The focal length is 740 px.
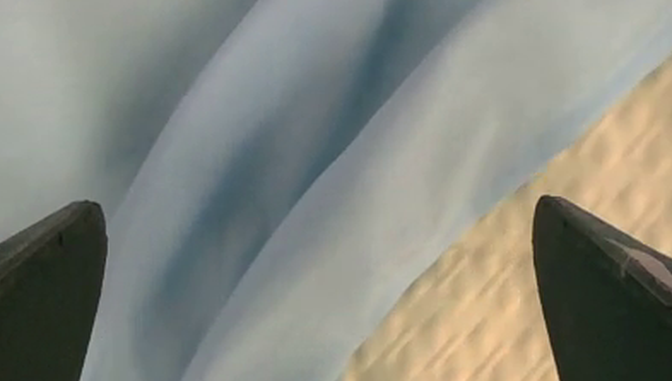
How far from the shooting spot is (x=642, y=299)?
9.9 cm

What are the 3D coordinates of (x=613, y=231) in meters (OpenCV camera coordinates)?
(0.046, 0.007, 0.123)

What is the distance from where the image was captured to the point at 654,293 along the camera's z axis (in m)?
0.096

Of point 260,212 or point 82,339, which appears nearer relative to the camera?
point 82,339

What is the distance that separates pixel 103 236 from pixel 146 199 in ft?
0.304

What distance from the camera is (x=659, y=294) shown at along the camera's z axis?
96 mm

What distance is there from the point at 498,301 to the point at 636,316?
17.0 centimetres

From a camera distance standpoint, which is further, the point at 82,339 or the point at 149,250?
the point at 149,250

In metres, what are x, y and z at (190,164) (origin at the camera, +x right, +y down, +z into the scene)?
(-0.047, -0.009, 0.240)

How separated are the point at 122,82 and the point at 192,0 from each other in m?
0.040

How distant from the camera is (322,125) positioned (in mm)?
247

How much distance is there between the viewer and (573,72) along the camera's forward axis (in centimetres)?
21.7

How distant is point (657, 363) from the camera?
0.314 ft

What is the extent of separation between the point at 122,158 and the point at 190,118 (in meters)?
0.030

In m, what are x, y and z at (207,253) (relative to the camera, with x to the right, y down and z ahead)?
(-0.042, 0.020, 0.245)

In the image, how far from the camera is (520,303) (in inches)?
10.53

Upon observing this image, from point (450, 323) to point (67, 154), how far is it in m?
0.144

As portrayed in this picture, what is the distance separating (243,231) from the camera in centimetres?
24.6

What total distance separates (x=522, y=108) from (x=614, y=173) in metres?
0.037

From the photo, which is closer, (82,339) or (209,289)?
(82,339)

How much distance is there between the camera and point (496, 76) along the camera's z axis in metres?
0.219
